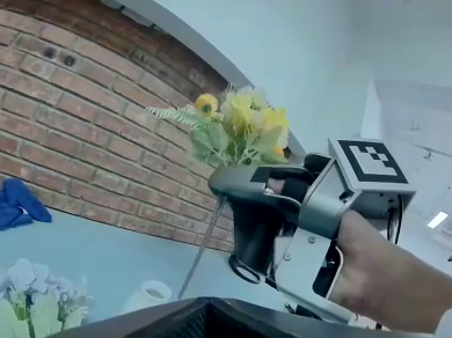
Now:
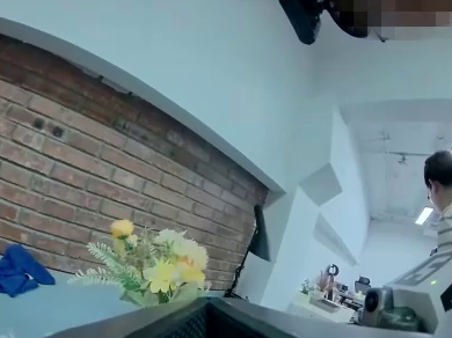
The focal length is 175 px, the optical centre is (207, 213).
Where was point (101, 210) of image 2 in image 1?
[108, 146]
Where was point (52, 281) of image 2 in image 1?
[49, 219]
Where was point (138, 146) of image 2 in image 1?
[155, 81]
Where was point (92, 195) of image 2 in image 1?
[100, 129]
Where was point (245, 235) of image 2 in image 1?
hidden
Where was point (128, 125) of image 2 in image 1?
[146, 58]
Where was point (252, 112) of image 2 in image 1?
[284, 63]
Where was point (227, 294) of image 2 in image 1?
[233, 260]
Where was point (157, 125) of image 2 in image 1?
[178, 62]
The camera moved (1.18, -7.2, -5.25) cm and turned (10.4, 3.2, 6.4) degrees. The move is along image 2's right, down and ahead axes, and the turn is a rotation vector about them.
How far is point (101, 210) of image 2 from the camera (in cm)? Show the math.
In image 1: (108, 146)
Lens distortion: too large to triangulate
Depth by eye ≈ 55.0 cm
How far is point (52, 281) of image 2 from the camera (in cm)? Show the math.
In image 1: (49, 219)
Lens distortion: too large to triangulate
Depth by eye ≈ 39.4 cm
